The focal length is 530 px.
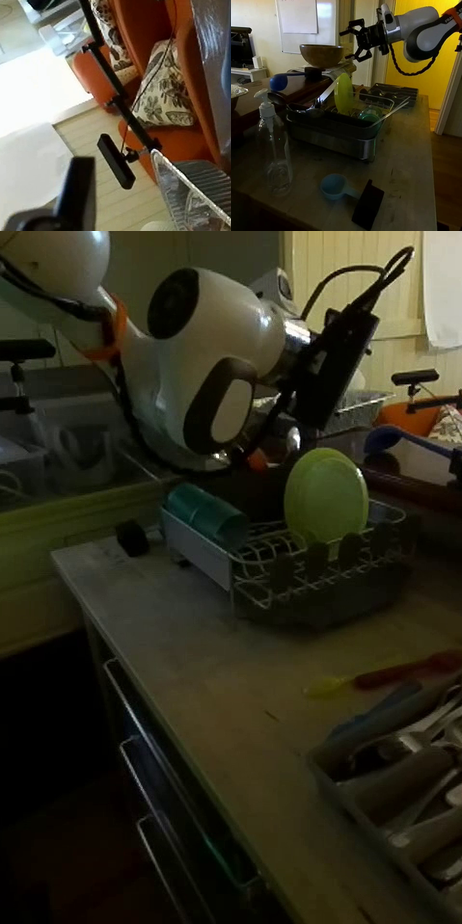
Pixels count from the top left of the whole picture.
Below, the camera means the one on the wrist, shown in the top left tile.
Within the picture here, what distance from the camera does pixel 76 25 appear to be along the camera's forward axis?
312.8cm

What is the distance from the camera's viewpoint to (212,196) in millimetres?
608

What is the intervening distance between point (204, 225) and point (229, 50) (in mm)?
340

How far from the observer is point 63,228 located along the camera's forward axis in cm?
11.5

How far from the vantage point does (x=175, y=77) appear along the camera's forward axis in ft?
6.51

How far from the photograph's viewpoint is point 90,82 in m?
2.60

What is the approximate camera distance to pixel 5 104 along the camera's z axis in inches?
114.26

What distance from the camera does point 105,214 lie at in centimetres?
214.6

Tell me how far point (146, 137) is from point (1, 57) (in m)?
2.19

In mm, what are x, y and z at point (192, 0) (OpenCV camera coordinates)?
(81, -120, 554)

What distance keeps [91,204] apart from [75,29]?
3.01m

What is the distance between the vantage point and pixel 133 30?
220.6 cm

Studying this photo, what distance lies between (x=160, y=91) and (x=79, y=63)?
774mm

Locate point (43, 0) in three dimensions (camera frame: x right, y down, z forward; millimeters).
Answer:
(-453, -720, 3363)

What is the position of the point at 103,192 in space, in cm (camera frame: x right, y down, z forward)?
(-5.1, 32.4, 224.2)

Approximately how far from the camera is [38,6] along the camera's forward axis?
339.7cm
